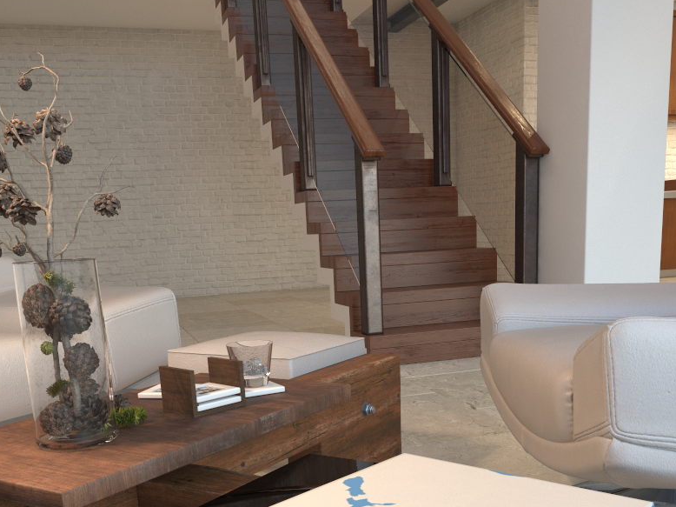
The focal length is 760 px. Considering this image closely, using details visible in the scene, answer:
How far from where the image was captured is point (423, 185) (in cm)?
521

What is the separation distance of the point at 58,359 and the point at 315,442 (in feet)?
2.37

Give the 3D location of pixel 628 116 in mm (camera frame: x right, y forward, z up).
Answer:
(1376, 3783, 629)

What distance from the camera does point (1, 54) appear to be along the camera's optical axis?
8357mm

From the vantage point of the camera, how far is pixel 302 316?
20.7 ft

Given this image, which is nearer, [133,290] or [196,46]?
[133,290]

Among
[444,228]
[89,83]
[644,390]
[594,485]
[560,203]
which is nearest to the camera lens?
[644,390]

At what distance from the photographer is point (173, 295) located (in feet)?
8.62

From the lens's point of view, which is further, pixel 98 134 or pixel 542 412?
pixel 98 134

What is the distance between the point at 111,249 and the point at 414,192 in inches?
190

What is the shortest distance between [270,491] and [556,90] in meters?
3.38

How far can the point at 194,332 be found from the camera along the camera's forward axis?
555cm

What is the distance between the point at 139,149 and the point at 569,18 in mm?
5901

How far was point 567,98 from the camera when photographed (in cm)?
388

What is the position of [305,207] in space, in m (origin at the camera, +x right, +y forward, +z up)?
(-0.20, 4.75, 0.27)

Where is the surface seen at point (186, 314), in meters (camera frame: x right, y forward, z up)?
(-1.37, 6.90, -0.55)

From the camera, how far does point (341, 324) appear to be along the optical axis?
5609 mm

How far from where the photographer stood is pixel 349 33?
21.7 ft

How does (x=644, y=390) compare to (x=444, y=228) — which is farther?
(x=444, y=228)

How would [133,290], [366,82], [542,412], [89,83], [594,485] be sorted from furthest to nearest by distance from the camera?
[89,83] > [366,82] > [133,290] > [594,485] > [542,412]

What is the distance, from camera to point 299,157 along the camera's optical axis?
5.20 m

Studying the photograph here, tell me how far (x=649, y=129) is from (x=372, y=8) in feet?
9.50

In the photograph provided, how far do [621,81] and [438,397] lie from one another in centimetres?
179
